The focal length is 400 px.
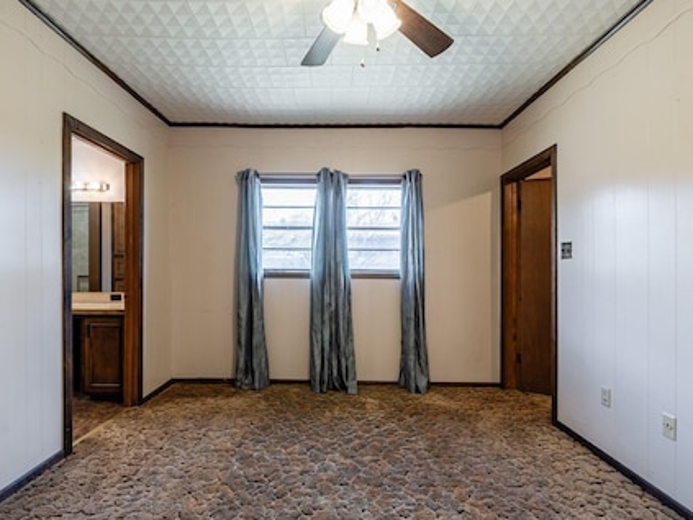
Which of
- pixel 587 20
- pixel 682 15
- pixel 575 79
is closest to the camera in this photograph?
pixel 682 15

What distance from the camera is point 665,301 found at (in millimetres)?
1992

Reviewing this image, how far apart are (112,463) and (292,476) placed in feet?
3.52

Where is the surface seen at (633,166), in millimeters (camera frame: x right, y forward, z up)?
(1552, 2217, 507)

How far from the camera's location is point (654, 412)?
2.06 meters

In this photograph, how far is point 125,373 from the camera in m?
3.28

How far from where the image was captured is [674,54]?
194cm

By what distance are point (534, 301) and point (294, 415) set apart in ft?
7.86

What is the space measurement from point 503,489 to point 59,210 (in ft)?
9.57

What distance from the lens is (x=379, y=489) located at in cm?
210

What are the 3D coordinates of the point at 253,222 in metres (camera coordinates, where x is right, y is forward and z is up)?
(-0.89, 3.81, 0.36)

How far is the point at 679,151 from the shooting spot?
1914mm

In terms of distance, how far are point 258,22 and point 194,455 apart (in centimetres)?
258

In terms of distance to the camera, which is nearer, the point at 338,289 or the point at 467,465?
the point at 467,465

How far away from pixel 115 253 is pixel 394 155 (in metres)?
2.82

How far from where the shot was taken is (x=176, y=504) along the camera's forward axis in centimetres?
194

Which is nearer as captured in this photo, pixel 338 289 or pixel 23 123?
pixel 23 123

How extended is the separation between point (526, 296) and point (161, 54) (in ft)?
11.6

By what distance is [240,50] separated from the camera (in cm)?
256

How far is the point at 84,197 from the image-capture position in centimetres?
380

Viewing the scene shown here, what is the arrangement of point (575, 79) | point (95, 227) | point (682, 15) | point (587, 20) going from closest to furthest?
point (682, 15)
point (587, 20)
point (575, 79)
point (95, 227)

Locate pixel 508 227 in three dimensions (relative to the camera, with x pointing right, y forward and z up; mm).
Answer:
(1515, 3811, 307)
